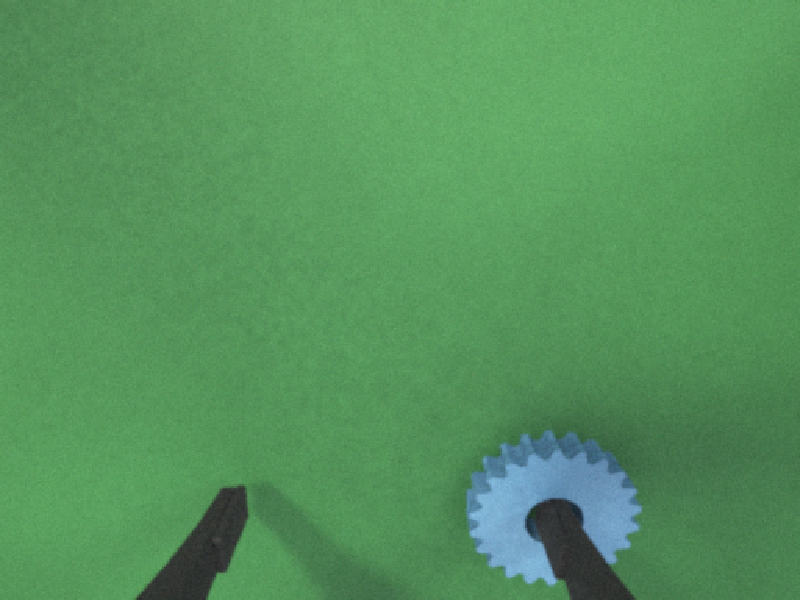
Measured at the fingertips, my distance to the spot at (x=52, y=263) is 10.1cm.
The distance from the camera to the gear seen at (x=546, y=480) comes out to 10.9cm.
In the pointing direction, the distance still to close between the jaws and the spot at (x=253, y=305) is 0.7cm.
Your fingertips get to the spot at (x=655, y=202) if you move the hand 5.7cm right, 7.7cm up and 0.6cm forward.
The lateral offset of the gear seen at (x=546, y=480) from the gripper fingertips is 3.8cm right.
